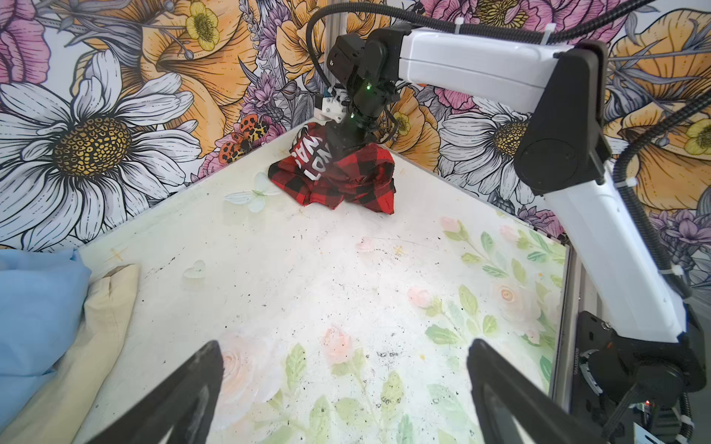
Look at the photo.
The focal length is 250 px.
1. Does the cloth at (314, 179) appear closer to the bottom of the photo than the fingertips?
No.
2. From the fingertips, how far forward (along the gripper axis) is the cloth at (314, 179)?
Looks like 16.9 inches.
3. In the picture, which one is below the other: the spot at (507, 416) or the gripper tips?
In the picture, the spot at (507, 416) is below the gripper tips.
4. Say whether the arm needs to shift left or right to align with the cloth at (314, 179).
Left.
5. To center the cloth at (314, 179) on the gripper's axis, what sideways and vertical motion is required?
The gripper should go 2.4 inches to the left and 3.3 inches down.
